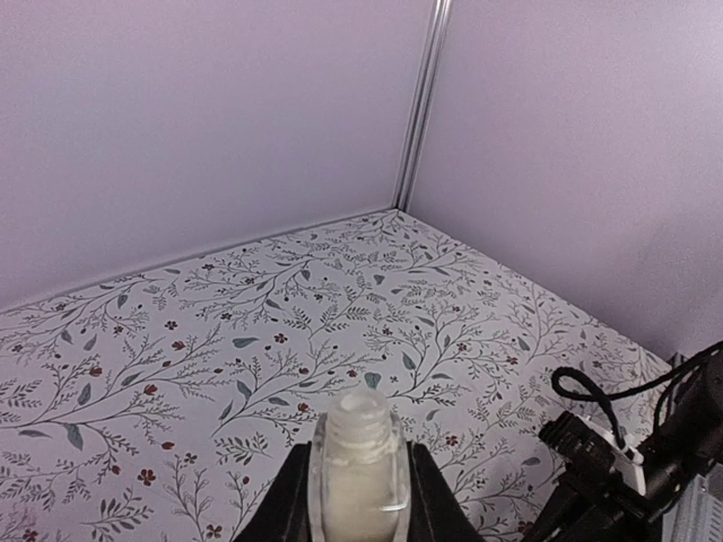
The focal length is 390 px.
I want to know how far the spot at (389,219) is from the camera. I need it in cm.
The depth is 85.6 cm.

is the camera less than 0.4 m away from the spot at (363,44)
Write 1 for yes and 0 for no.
0

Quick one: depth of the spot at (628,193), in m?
The camera is 0.584 m from the spot at (628,193).

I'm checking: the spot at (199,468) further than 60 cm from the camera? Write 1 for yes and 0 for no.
0

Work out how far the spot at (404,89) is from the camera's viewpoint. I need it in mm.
Roughly 795 mm.

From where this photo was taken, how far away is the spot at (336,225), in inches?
Looks like 30.6 in.

